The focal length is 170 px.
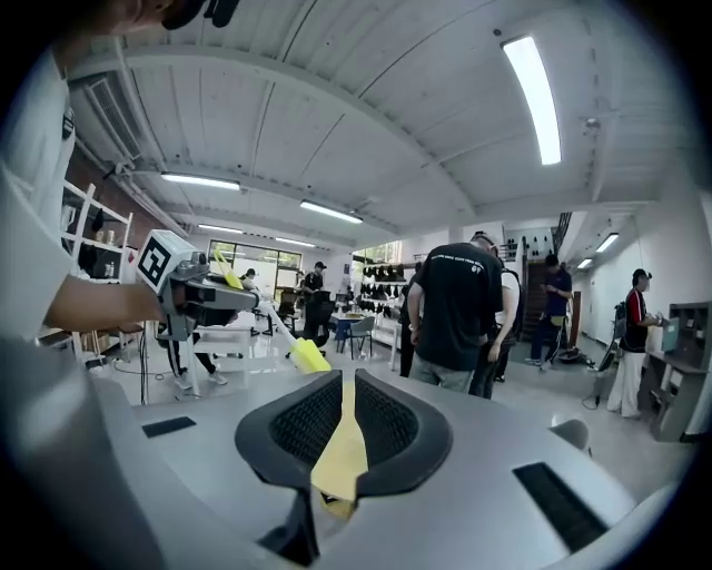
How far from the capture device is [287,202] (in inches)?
119.87

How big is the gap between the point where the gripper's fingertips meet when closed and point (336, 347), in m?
3.376

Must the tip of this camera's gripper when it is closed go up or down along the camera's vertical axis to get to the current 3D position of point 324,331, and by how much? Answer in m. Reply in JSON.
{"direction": "down", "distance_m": 0.635}

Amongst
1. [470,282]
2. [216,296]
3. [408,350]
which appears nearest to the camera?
[216,296]

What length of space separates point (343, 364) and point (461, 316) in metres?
2.176

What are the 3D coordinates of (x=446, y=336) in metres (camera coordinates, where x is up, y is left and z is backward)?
(-0.288, -0.523, -0.858)

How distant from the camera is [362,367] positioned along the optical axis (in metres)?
2.504

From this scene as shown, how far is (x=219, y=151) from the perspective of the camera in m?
1.558

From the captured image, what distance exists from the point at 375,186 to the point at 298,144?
1.323m

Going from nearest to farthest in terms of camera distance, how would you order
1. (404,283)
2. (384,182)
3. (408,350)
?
1. (408,350)
2. (384,182)
3. (404,283)

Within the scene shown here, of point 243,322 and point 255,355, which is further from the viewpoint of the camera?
point 255,355

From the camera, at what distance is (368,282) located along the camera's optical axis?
4.056 meters

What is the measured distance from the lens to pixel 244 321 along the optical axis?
149.0 cm

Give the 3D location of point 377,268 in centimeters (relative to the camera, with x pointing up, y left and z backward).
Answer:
(38.7, -55.0, -383.4)

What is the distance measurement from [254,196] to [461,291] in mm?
3671

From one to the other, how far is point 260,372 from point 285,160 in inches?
113.28

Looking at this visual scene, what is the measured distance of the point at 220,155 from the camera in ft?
5.319

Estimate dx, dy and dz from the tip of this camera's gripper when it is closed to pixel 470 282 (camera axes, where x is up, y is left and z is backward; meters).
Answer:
(0.072, -0.632, -0.696)

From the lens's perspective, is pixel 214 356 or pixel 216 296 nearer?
pixel 216 296

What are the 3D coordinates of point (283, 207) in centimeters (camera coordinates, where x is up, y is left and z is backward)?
(167.6, 151.4, -327.5)

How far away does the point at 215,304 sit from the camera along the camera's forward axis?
0.657ft

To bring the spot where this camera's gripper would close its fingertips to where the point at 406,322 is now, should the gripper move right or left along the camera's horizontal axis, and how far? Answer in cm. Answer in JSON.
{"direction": "right", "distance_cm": 63.1}

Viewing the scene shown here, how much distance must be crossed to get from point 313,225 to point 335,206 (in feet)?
4.329

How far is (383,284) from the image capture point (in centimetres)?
366.6

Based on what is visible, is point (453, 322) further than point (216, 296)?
Yes

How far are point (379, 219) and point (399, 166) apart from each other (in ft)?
5.739

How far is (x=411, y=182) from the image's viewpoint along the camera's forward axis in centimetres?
223.4
